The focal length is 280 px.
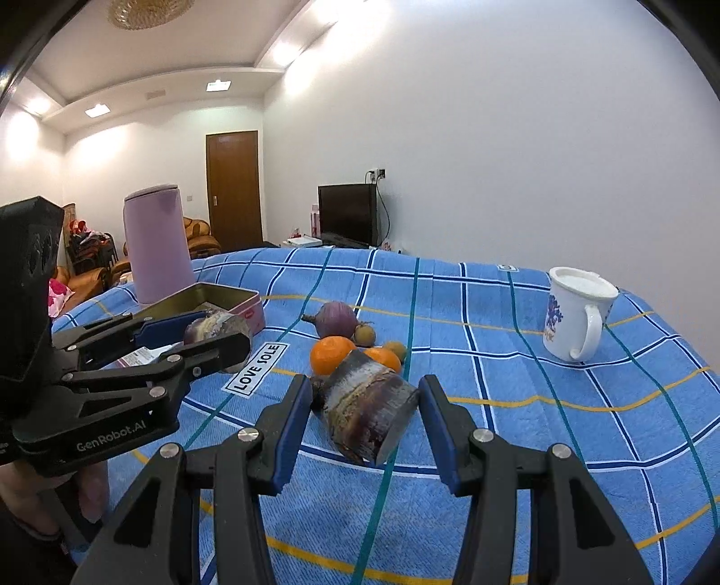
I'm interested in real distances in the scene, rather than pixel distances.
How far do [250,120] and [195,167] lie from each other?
1182 millimetres

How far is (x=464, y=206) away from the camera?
1346 millimetres

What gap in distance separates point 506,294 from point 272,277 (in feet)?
1.245

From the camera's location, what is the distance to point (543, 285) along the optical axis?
0.368m

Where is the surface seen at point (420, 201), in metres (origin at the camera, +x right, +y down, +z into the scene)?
(0.349, -0.668, 1.584)

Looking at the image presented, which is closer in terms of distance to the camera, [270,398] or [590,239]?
[270,398]

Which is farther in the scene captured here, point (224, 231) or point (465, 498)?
point (224, 231)

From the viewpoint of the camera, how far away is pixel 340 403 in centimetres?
10.1

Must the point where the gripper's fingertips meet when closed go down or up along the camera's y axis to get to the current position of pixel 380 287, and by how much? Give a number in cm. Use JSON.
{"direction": "up", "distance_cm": 7.1}

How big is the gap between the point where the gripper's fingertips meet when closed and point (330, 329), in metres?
0.181

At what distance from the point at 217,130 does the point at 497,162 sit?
421.4 centimetres

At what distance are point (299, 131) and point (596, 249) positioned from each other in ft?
10.021

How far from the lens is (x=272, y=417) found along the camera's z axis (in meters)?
0.087

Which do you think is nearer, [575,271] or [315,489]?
[315,489]

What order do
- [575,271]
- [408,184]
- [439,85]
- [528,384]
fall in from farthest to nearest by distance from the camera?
[408,184], [439,85], [575,271], [528,384]

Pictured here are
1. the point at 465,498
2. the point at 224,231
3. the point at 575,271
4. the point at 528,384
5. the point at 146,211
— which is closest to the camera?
the point at 465,498

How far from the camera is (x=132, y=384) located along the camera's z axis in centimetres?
8.5

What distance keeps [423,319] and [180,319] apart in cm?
29.5

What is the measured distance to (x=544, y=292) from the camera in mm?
361

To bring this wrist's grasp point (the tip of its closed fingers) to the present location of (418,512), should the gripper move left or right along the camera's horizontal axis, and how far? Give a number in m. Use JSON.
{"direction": "right", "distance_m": 0.032}

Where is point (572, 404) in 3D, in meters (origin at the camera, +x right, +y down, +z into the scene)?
(0.200, 0.090, 0.198)

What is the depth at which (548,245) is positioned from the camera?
3.350ft

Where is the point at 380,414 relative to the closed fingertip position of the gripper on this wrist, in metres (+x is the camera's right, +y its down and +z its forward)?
(0.005, 0.001, -0.034)

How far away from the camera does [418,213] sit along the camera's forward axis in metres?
1.624

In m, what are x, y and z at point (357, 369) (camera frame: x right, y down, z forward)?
(-0.002, 0.024, 0.110)

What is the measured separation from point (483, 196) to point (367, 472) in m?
1.408

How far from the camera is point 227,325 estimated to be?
14.6 cm
